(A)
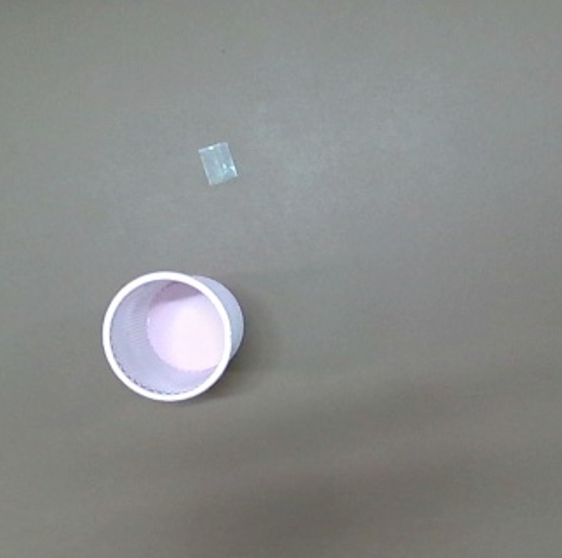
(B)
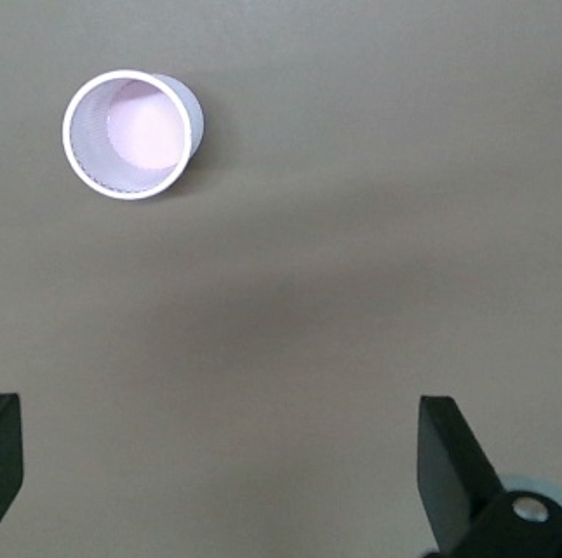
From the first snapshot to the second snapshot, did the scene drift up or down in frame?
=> up
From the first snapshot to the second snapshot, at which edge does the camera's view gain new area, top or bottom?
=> bottom
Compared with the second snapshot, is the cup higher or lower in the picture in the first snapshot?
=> lower
